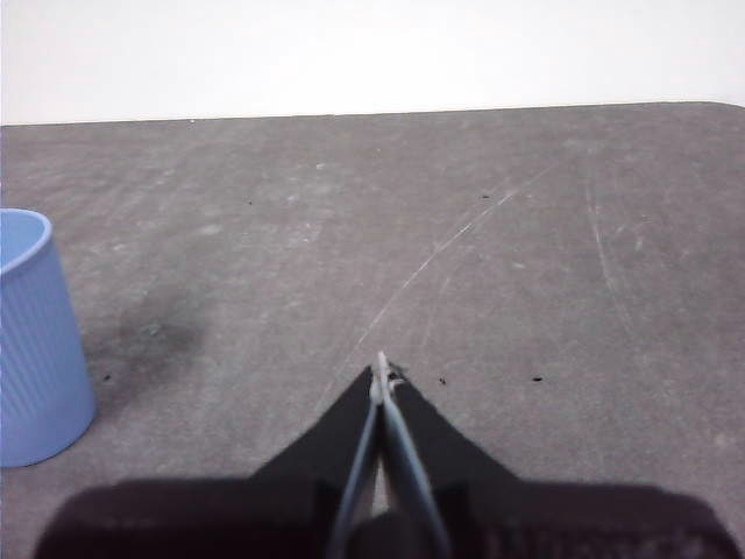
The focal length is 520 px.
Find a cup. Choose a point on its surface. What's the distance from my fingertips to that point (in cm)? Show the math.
Where the fingertips would meet: at (381, 379), depth ≈ 13.4 cm
Cup: at (48, 404), depth ≈ 24.7 cm
Ahead = object depth - fingertip depth = 24.7 - 13.4 = 11.3 cm
Right of the fingertips ≈ -15.6 cm
Down from the fingertips ≈ 3.4 cm
Total distance = sqrt(ahead^2 + right^2 + down^2) = sqrt(11.3^2 + (-15.6)^2 + 3.4^2) = 19.6 cm
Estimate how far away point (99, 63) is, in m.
0.686
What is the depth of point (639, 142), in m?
0.589
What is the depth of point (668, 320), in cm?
32.8
